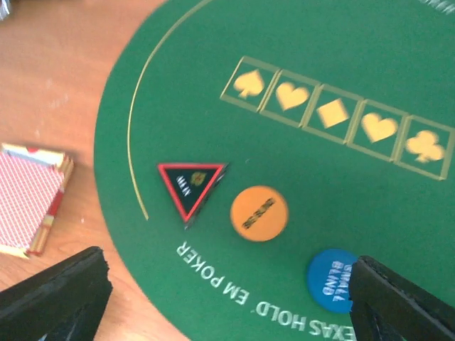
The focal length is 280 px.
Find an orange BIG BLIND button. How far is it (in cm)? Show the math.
Position in the image: (259, 213)
Opposite edges: (230, 213), (288, 213)
Span in pixels = 288 - 230 = 58 px
True span ≈ 5.1 cm
Depth = focal length × true span / span in pixels = 280 × 5.1 / 58 = 24.6 cm
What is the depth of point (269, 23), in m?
0.321
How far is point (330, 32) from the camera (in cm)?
31.3
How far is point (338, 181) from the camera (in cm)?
25.4
